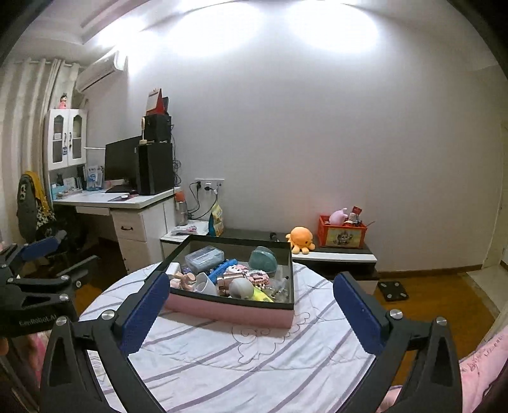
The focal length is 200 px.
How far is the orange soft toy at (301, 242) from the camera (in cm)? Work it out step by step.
Actual size ≈ 18.3 cm
Edges: (295, 227), (306, 254)
Size in pixels = √((306 - 295)² + (254 - 227)²) = 29 px
Depth = focal length · actual size / size in pixels = 200 · 18.3 / 29 = 126.2 cm
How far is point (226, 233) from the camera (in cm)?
147.1
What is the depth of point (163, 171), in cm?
132.5
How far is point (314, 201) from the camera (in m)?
1.393
